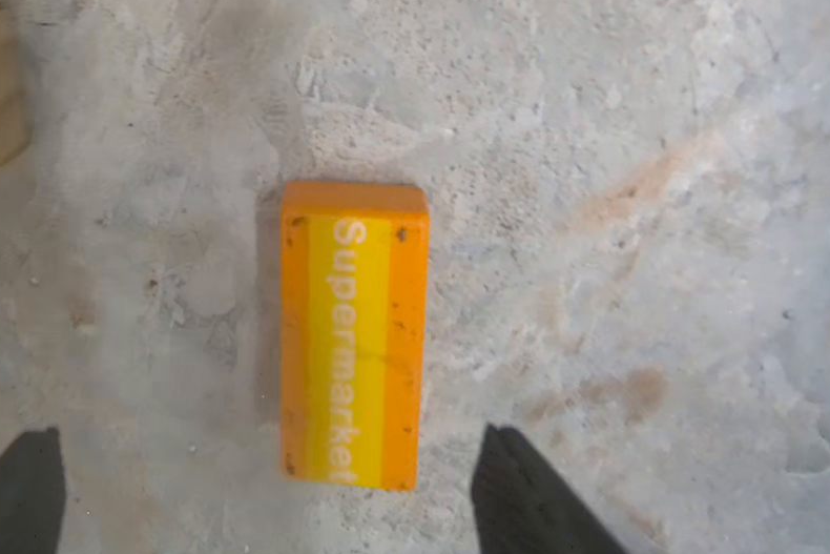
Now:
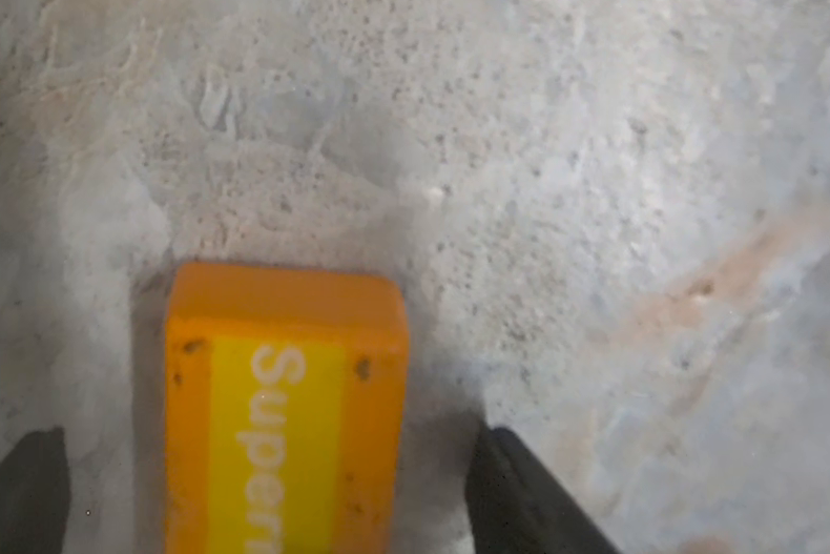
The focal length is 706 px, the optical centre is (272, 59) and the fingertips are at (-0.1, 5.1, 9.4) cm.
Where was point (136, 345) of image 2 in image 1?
[259, 237]
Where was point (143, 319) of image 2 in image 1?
[263, 219]
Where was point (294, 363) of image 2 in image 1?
[359, 231]
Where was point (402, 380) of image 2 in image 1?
[428, 247]
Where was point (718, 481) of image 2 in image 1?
[651, 327]
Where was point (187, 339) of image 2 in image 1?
[294, 217]
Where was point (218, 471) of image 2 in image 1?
[314, 302]
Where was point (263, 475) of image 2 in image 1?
[343, 304]
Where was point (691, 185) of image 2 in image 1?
[614, 123]
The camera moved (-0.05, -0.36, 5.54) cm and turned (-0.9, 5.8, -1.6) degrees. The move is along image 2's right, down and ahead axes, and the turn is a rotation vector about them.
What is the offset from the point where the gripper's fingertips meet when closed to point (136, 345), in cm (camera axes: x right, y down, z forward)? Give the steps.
Match in image 1: (259, 237)
Lens distortion: small
With the camera's turn undone = (259, 237) rotated by (0.9, -5.8, 1.6) degrees = (182, 225)
Shift in y = 225 - 345 = -120 px
Pixels from centre = 225 - 59 = 166 px
Depth = (focal length * move down - pixels from centre * move ahead) / shift = (706 * (-0.36) - 166 * 5.54) / (-120) = (-254.16 - 919.64) / (-120) = -1173.8 / (-120) = 9.8 cm
Right of the camera: about -1.9 cm
Down from the camera: about 3.7 cm
Offset = (right, down, depth) - fingertips = (-1.9, 3.7, 9.8) - (-0.1, 5.1, 9.4) = (-1.8, -1.4, 0.4) cm
Would closing now pinch that exact spot? maybe
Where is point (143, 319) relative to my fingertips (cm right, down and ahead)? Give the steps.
Match in image 1: (263, 219)
Lens distortion: small
With the camera's turn undone = (263, 219) rotated by (0.9, -5.8, 1.6) degrees = (187, 207)
Shift in y = 207 - 319 = -112 px
Pixels from centre = 207 - 59 = 148 px
Depth = (focal length * move down - pixels from centre * move ahead) / shift = (706 * (-0.36) - 148 * 5.54) / (-112) = (-254.16 - 819.92) / (-112) = -1074.08 / (-112) = 9.6 cm
Right of the camera: about -1.7 cm
Down from the camera: about 3.3 cm
Offset = (right, down, depth) - fingertips = (-1.7, 3.3, 9.6) - (-0.1, 5.1, 9.4) = (-1.6, -1.8, 0.2) cm
Would closing now pinch that exact spot? maybe
